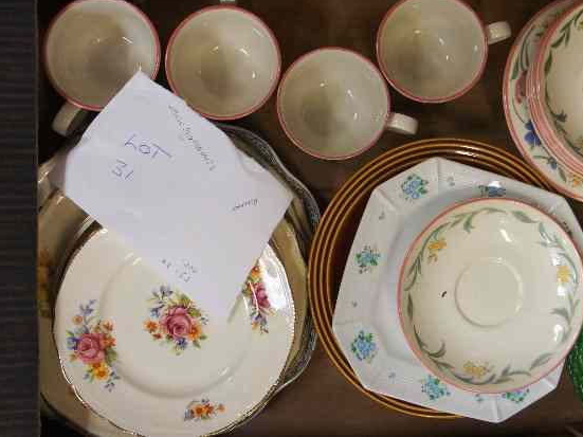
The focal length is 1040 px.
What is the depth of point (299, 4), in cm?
88.0
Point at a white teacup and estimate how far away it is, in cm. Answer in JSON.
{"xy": [223, 59], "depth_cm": 88.0}
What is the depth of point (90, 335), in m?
0.819
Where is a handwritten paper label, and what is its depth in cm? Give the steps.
Location: (175, 192)
Edges: (96, 117), (251, 266)
Span in pixels = √((251 - 96)² + (266 - 117)²) = 215 px
True span ≈ 16.1 cm
Depth = focal length × true span / span in pixels = 1040 × 16.1 / 215 = 77.9 cm
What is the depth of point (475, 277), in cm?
84.3
